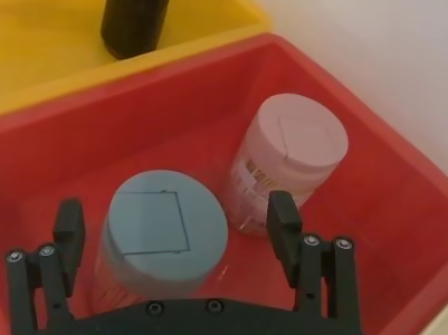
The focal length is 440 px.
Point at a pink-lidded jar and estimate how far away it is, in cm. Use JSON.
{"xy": [292, 144], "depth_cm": 21.8}
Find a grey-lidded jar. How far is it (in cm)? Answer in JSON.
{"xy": [164, 228], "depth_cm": 17.2}
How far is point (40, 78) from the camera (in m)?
0.325
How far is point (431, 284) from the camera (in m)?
0.194
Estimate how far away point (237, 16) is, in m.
0.321
